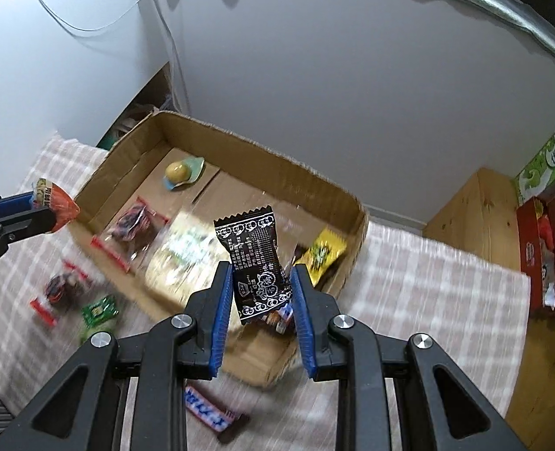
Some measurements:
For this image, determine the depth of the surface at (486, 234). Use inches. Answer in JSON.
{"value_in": 20}
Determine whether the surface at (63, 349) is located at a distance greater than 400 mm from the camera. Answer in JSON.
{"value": false}
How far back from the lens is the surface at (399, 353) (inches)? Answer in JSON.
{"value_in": 3}
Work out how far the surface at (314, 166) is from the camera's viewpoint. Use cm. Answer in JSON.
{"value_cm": 88}
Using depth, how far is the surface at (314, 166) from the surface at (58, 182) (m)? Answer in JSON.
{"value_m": 0.75}
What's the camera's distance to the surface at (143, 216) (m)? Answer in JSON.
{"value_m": 0.23}
